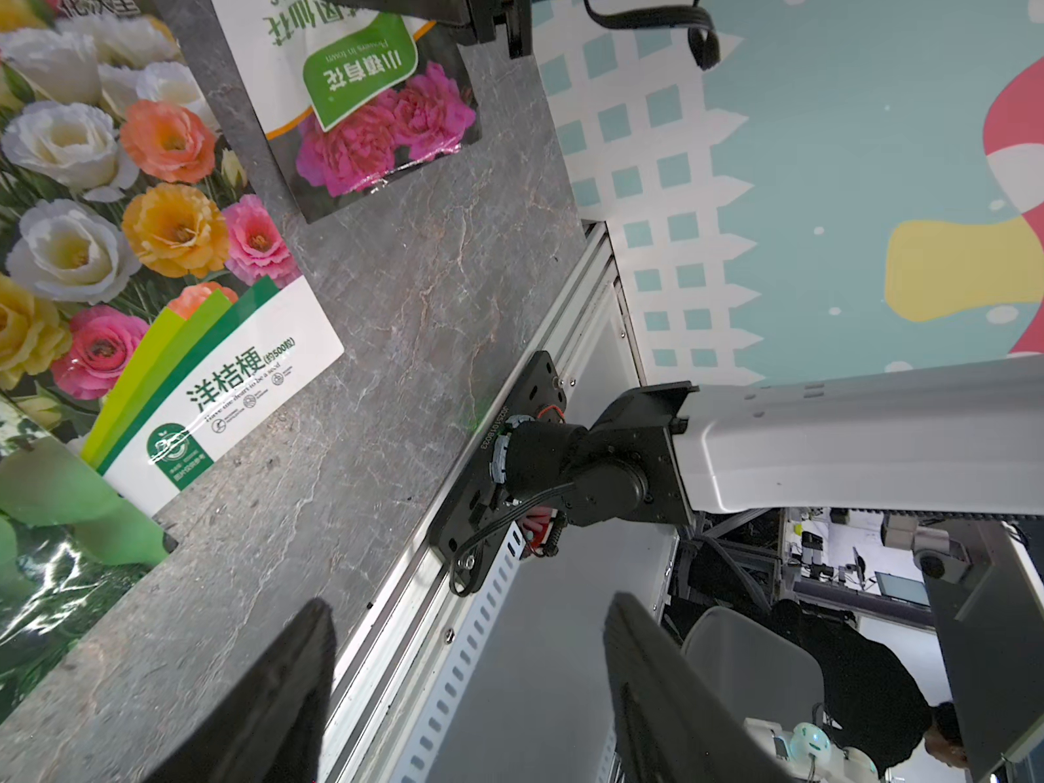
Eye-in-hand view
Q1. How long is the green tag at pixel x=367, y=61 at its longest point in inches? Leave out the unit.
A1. 2.4

